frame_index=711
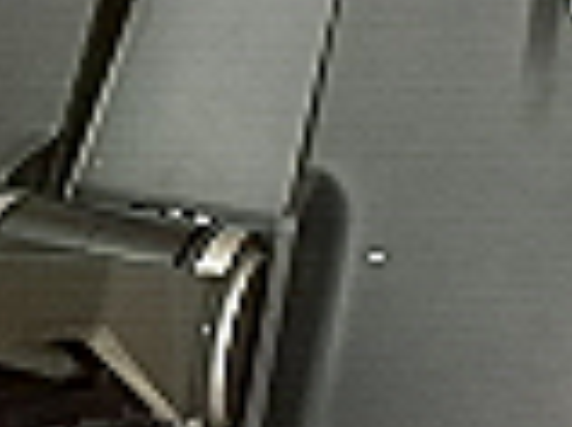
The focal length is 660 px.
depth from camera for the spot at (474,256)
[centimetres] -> 40.7 centimeters
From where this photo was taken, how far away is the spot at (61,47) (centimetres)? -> 49.8 centimeters
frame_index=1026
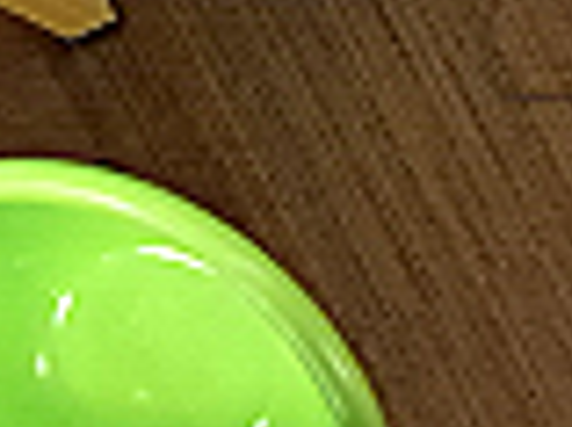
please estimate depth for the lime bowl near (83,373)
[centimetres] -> 17.4 centimeters
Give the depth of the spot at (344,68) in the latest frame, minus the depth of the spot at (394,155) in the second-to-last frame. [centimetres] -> 50.9 centimeters
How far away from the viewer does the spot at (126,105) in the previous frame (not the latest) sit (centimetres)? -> 51.0 centimeters
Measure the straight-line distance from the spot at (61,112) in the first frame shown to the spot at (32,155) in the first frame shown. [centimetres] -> 3.9 centimeters
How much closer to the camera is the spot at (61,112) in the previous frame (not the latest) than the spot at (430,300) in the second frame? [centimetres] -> 47.9 centimeters
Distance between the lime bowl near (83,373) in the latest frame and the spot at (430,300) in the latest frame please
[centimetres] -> 83.7 centimeters
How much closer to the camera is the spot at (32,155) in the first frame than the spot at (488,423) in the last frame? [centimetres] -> 49.4 centimeters
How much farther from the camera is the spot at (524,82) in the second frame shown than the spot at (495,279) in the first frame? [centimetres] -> 52.1 centimeters
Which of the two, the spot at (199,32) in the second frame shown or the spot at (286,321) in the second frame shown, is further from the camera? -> the spot at (199,32) in the second frame shown
